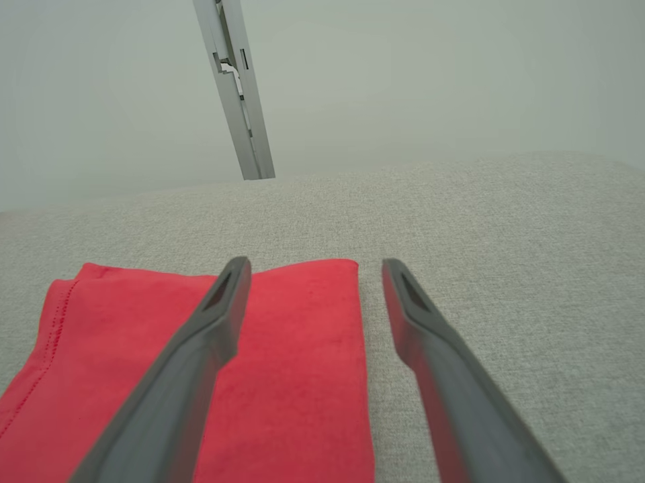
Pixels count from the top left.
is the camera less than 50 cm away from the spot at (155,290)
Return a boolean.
True

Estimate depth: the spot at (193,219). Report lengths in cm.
About 35.4 cm

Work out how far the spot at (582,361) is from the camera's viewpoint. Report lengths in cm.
About 18.6 cm

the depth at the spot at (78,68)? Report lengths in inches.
About 24.2 in

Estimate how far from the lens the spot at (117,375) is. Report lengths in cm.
About 17.4 cm

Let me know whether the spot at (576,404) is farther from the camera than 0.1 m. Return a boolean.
True

